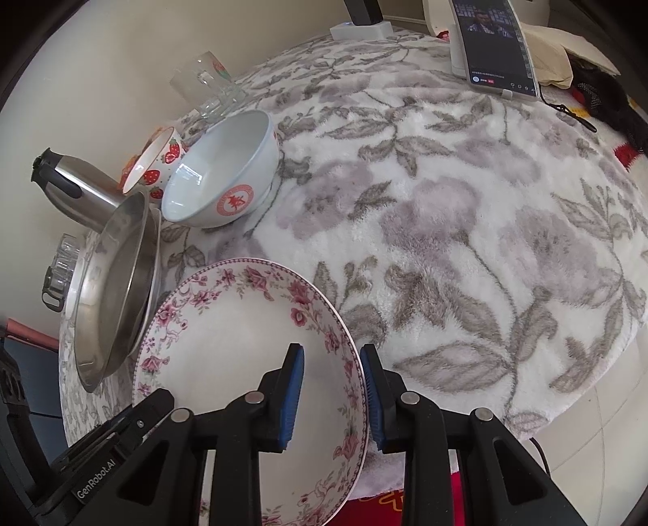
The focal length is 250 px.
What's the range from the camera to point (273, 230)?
0.177 meters
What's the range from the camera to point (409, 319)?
0.126 meters
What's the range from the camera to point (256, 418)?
0.071 meters
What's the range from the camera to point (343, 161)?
0.175 meters
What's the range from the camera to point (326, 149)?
0.186 meters
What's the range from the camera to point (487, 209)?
0.125 meters
